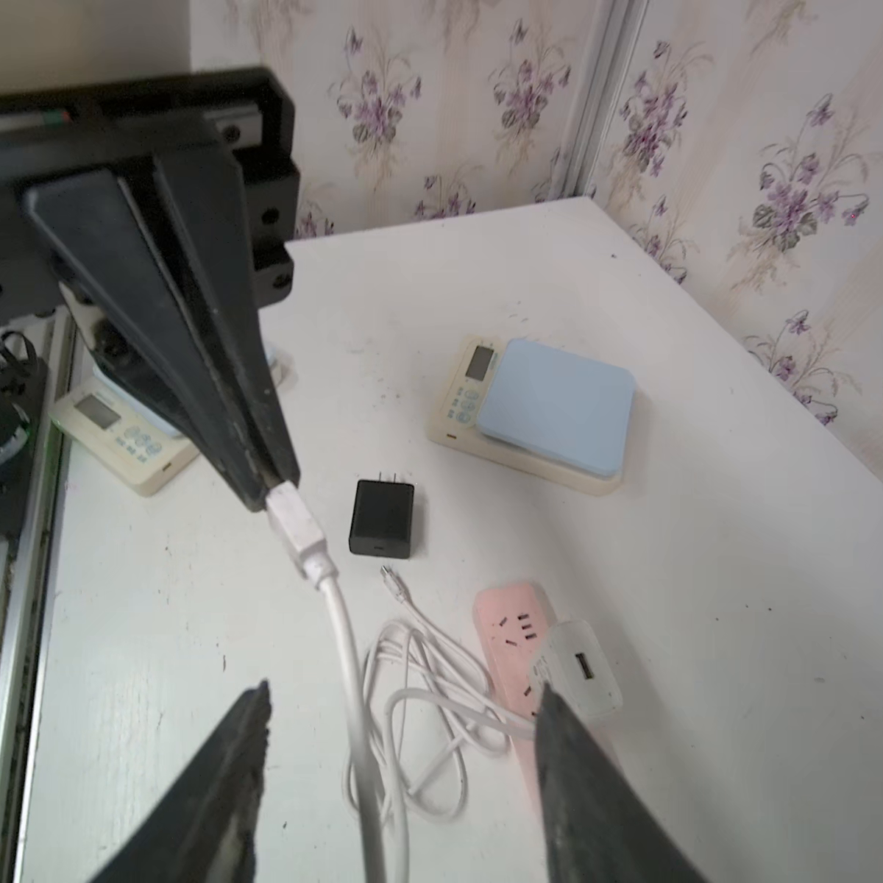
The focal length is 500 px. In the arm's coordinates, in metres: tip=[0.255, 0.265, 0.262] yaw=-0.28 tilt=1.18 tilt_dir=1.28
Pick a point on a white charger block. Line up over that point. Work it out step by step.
White charger block: at (583, 669)
Going straight down, the gripper lands at: (377, 838)
Error right in the picture ≈ 0.106 m
Error up in the picture ≈ 0.064 m
Picture right, in the arm's axes = (cos(yaw), sin(yaw)) = (cos(-0.28), sin(-0.28)) = (0.961, -0.276)
Picture up, in the arm's axes = (-sin(yaw), cos(yaw)) = (0.276, 0.961)
Move = error right × picture right + error up × picture up = 0.106 × (0.961, -0.276) + 0.064 × (0.276, 0.961) = (0.120, 0.032) m
Target = tip + move = (0.255, 0.265) + (0.120, 0.032) = (0.375, 0.297) m
Distance to move = √(0.120² + 0.032²) = 0.124 m
Lined up before moving (within 0.02 m)? 0.124 ≥ 0.02, so no
